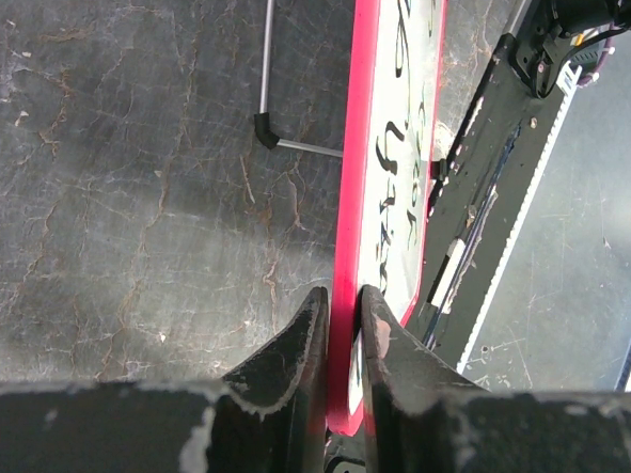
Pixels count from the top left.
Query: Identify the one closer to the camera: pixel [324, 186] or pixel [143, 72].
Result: Pixel [143, 72].
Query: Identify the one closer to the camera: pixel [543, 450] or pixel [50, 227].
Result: Pixel [543, 450].
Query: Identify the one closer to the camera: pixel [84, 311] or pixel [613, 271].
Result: Pixel [84, 311].
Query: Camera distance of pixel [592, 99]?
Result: 53.9cm.
